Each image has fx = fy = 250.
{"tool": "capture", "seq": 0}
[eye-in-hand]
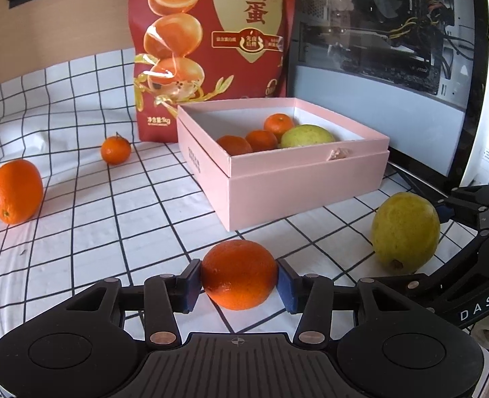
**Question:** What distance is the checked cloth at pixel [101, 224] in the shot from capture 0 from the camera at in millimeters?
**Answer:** 213 mm

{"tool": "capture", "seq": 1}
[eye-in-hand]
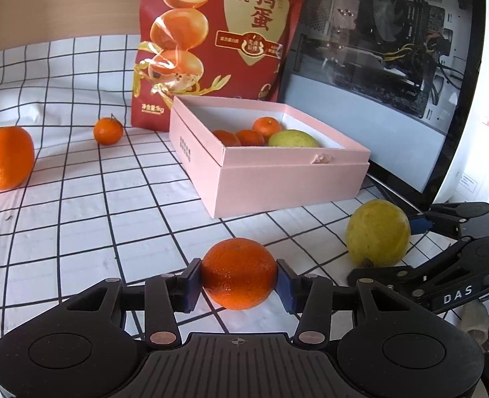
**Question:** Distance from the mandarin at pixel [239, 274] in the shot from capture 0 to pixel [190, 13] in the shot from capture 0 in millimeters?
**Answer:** 350 mm

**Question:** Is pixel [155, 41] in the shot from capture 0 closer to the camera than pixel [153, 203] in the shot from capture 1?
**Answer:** no

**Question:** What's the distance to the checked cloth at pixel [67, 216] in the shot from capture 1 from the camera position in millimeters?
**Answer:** 184 mm

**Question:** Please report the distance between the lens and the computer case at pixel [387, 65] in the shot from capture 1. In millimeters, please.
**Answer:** 320 mm

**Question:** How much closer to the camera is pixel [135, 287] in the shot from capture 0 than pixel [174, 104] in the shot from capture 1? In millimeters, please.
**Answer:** 242 mm

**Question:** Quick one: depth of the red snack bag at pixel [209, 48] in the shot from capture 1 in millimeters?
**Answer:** 329 mm

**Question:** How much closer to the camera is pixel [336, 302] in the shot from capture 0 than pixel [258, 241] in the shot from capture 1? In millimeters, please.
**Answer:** 126 mm

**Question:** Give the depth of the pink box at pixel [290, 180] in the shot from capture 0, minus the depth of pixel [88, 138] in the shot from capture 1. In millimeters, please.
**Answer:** -113 mm

